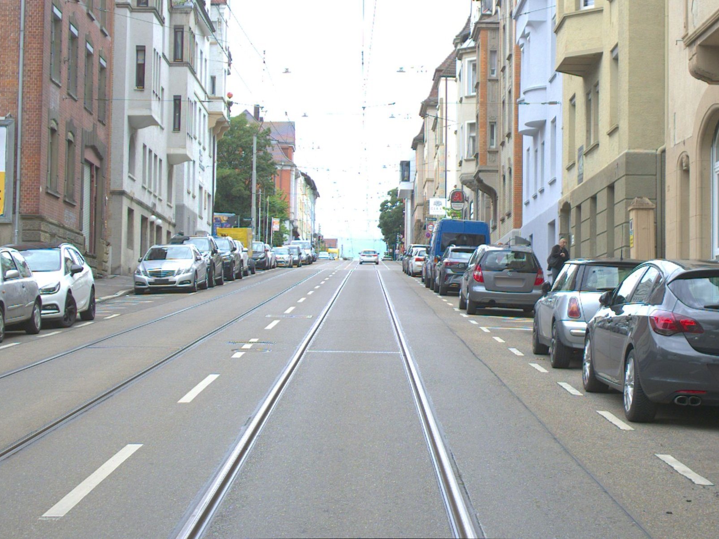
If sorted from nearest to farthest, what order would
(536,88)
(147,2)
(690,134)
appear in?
(690,134) < (536,88) < (147,2)

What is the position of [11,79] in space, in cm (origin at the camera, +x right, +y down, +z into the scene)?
(-984, -535, 4367)

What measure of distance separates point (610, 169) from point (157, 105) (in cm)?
2544

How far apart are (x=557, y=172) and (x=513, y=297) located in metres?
17.7

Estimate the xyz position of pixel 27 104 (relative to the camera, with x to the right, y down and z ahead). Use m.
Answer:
(-9.40, -4.63, 43.62)

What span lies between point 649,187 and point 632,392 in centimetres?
2037

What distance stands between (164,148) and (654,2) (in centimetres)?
3533

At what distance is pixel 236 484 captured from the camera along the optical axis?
997 cm

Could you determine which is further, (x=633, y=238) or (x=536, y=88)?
(x=536, y=88)

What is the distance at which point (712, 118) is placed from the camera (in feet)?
88.3

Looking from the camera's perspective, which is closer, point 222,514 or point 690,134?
point 222,514

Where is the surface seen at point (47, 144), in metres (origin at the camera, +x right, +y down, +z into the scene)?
(-8.82, -3.50, 43.59)

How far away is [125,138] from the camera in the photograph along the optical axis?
58599 mm

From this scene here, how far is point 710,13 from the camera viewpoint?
2351 cm

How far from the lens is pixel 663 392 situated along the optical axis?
1313 cm

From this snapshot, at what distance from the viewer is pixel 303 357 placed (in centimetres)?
2057

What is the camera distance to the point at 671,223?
111 feet

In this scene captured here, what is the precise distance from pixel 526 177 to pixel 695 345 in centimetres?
4802

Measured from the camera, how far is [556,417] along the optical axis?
1380 cm

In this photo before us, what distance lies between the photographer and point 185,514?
8713 millimetres

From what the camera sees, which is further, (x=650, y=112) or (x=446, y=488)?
(x=650, y=112)

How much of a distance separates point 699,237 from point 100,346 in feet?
40.0

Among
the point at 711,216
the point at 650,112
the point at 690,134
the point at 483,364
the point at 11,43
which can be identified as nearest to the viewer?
the point at 483,364
